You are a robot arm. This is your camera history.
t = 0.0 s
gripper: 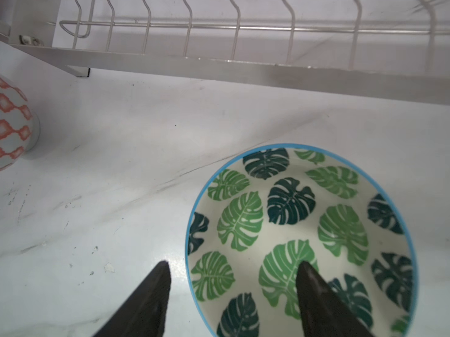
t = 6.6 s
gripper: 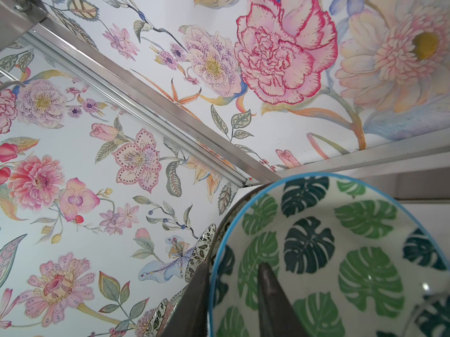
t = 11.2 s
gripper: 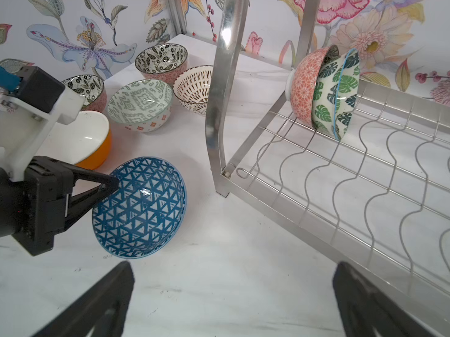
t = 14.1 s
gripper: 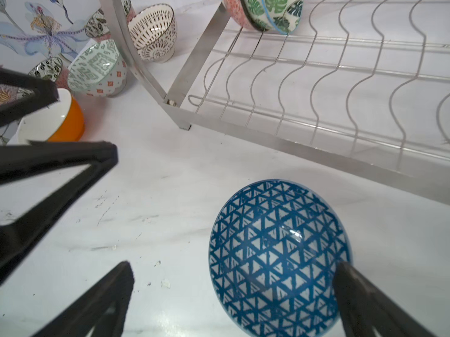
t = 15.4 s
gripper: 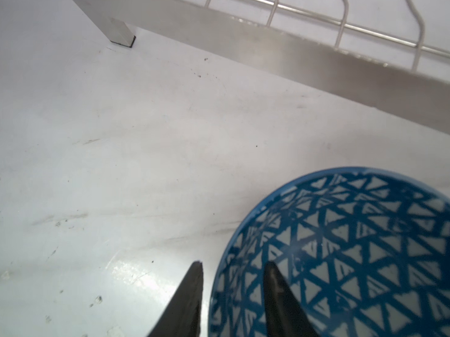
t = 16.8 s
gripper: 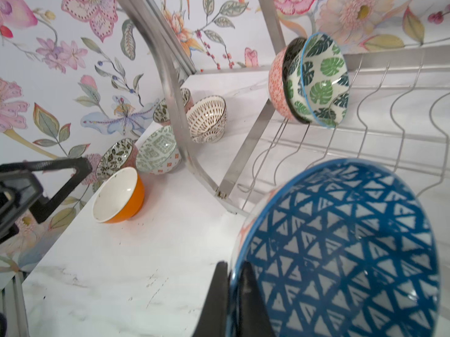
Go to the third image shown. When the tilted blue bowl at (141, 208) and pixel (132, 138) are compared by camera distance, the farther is pixel (132, 138).
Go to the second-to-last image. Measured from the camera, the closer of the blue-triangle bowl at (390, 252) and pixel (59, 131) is the blue-triangle bowl at (390, 252).
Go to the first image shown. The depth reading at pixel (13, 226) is 264 millimetres.
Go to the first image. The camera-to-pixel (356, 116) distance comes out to 154 millimetres.
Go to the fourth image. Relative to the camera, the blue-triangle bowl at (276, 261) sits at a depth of 218 millimetres.
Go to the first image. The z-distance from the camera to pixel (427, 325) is 141 millimetres.
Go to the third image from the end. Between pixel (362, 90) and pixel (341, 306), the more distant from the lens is pixel (362, 90).
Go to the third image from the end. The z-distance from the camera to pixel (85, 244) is 311 millimetres.
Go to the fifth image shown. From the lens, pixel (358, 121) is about 137 millimetres away.
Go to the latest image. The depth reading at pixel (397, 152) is 267 millimetres.
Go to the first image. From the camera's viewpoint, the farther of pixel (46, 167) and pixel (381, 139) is pixel (46, 167).
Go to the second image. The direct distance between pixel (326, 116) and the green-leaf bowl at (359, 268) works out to 207 millimetres.
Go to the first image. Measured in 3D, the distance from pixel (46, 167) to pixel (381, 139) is 343 millimetres.
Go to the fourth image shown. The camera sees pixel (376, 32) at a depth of 264 millimetres.
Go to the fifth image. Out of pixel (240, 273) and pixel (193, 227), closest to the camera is pixel (240, 273).
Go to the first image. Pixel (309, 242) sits 157 millimetres from the camera.
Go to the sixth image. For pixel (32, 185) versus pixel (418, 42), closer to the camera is pixel (32, 185).
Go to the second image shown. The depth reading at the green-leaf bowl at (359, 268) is 133 millimetres.
